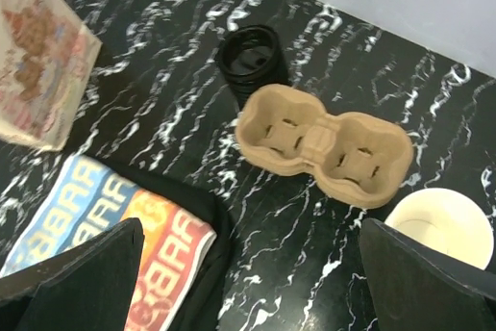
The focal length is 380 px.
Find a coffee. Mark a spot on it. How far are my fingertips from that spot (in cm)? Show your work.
Where the fingertips would meet: pixel (250, 226), depth ≈ 14.9 cm
Coffee: pixel (251, 52), depth ≈ 51.6 cm
Forward = object depth − fingertip depth = 51.6 − 14.9 = 36.7 cm
Right of the fingertips ≈ -0.3 cm
Down from the fingertips ≈ -19.0 cm
Straight-line distance = √(forward² + right² + down²) = √(36.7² + (-0.3)² + (-19.0)²) = 41.3 cm
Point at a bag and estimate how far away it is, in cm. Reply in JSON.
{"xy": [11, 49], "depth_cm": 48.9}
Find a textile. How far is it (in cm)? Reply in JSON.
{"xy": [109, 202], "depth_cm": 53.5}
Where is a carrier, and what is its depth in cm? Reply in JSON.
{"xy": [323, 144], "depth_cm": 45.8}
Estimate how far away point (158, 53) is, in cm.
64.0
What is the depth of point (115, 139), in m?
0.61
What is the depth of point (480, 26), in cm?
46.2
